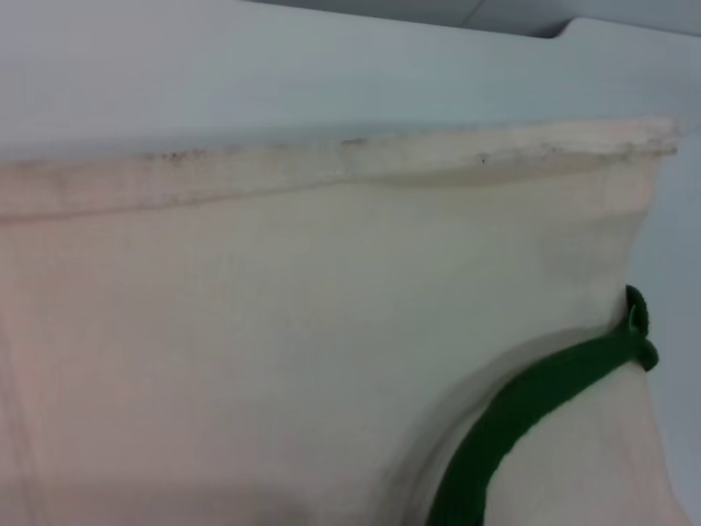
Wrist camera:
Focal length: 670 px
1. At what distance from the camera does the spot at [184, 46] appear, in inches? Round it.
11 in
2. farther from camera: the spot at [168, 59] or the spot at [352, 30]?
The spot at [352, 30]
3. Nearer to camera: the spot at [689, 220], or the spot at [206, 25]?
The spot at [206, 25]
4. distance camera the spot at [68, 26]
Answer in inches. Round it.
10 in
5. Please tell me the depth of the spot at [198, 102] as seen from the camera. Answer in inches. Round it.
10 in
